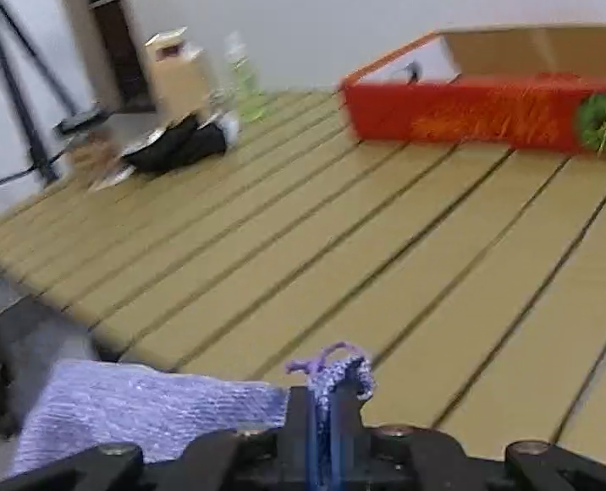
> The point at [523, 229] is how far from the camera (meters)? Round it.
It's roughly 0.44 meters from the lens.
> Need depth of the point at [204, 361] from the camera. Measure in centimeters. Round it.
40 centimeters or so.
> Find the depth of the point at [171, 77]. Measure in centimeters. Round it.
92 centimeters, roughly.
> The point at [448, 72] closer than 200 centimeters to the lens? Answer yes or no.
Yes
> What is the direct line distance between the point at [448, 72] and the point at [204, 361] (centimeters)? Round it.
Approximately 56 centimeters.
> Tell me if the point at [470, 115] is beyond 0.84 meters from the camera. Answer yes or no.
No
